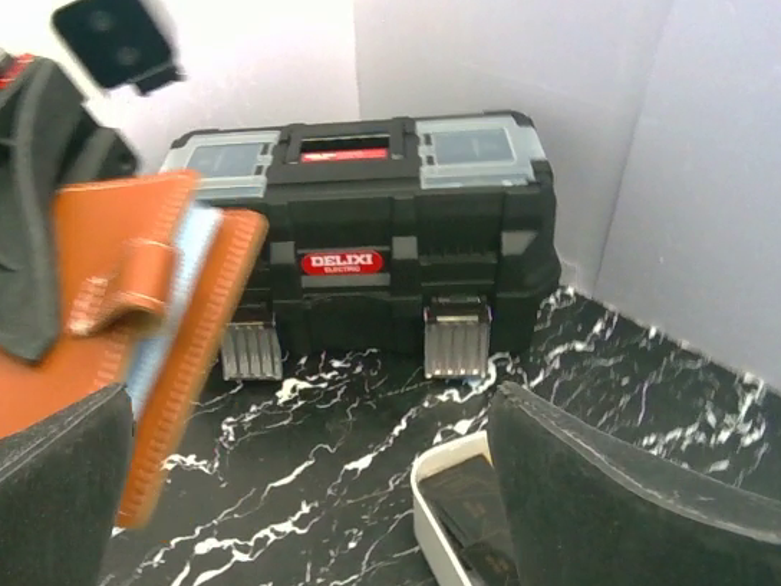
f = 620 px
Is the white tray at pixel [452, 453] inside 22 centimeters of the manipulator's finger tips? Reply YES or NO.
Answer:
NO.
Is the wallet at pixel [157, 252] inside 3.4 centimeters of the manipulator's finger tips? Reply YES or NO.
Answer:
NO.
